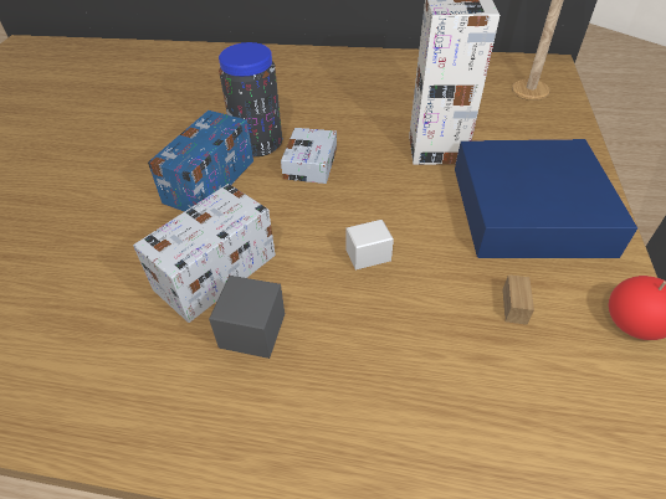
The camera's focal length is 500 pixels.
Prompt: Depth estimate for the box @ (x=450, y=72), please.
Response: 0.594 meters.

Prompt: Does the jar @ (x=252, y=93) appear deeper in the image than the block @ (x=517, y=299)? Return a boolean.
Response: True

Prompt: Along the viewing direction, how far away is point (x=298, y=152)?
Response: 0.666 meters.

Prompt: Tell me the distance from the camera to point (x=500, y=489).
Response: 0.410 meters.

